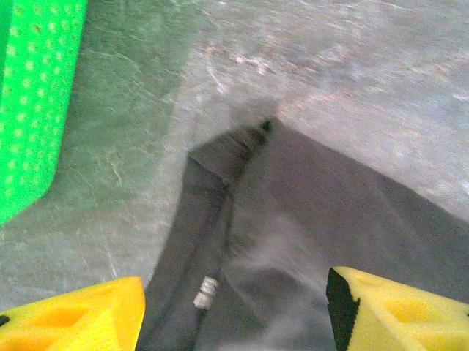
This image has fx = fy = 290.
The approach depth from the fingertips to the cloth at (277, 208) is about eight centimetres.
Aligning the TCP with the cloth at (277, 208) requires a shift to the right.
